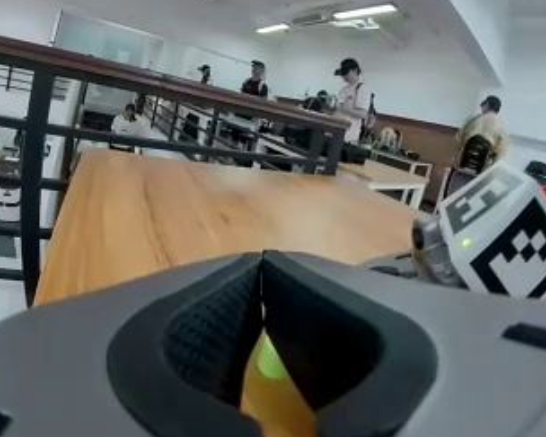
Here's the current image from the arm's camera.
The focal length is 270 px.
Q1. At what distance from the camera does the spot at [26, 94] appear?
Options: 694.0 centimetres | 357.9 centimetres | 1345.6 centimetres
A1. 357.9 centimetres

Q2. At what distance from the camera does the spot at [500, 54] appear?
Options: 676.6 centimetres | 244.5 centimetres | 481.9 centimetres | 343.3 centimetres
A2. 244.5 centimetres

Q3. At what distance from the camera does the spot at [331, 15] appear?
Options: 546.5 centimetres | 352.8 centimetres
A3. 352.8 centimetres

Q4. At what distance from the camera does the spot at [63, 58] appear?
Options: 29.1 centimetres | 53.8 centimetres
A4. 53.8 centimetres

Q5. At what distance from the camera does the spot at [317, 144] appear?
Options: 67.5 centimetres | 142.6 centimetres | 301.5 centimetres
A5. 142.6 centimetres

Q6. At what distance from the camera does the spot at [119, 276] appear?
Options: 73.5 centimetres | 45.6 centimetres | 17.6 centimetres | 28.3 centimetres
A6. 28.3 centimetres

